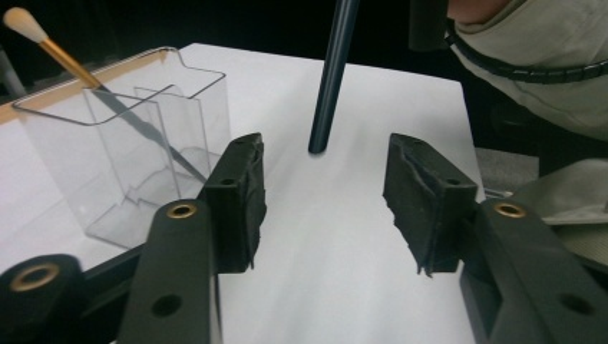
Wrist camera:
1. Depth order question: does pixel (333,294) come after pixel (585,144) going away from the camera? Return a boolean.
false
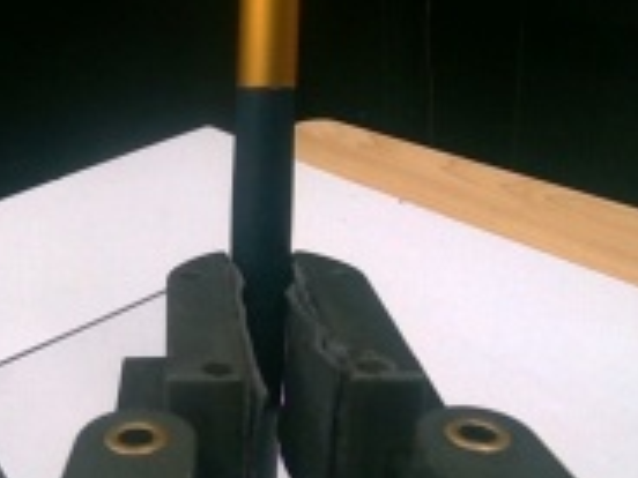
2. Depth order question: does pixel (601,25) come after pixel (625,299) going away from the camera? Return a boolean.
true
